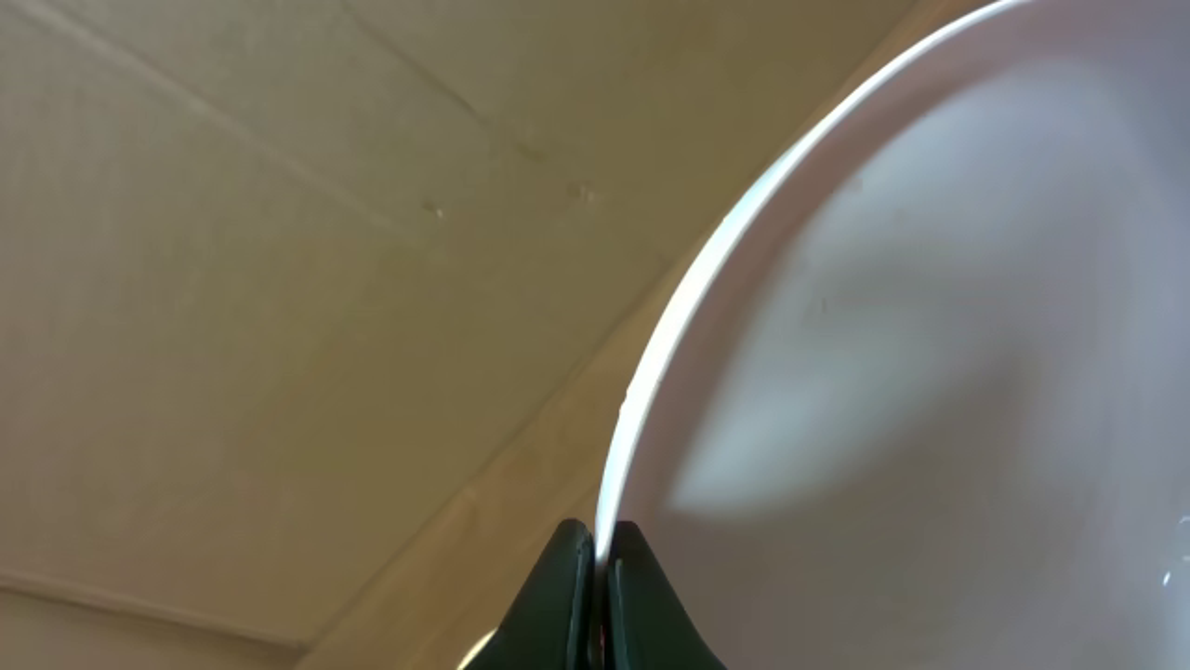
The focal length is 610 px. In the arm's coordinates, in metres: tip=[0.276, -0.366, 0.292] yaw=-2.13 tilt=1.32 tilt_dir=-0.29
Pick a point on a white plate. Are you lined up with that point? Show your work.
White plate: at (895, 475)
Spot straight below the gripper: (723, 606)
Gap right in the picture ≈ 0.035 m
Gap up in the picture ≈ 0.018 m
Picture right, in the arm's axes = (cos(yaw), sin(yaw)) = (cos(-2.13), sin(-2.13)) = (-0.531, -0.848)
Picture up, in the arm's axes = (-sin(yaw), cos(yaw)) = (0.848, -0.531)
Move = gap right × picture right + gap up × picture up = 0.035 × (-0.531, -0.848) + 0.018 × (0.848, -0.531) = (-0.003, -0.039) m
Target = tip + move = (0.276, -0.366) + (-0.003, -0.039) = (0.273, -0.405) m
Distance to move = √((-0.003)² + (-0.039)²) = 0.039 m
Lined up (within 0.02 m)? 0.039 ≥ 0.02, so no
